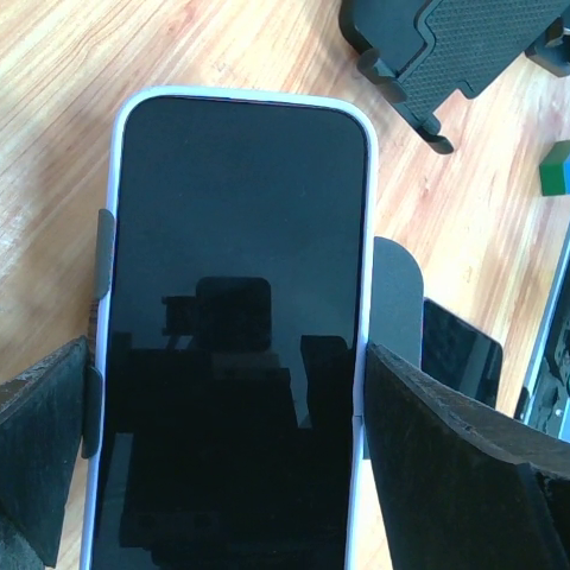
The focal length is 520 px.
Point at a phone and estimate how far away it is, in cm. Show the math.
Position in the image: (234, 309)
Edge pixels: (97, 325), (365, 343)
Size in pixels = √((365 − 97)² + (343 − 325)²) = 269 px
Real size ≈ 7.2 cm
Depth = focal length × real size / size in pixels = 520 × 7.2 / 269 = 13.9 cm
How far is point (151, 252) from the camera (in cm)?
13.5
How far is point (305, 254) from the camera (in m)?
0.138
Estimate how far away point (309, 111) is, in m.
0.140
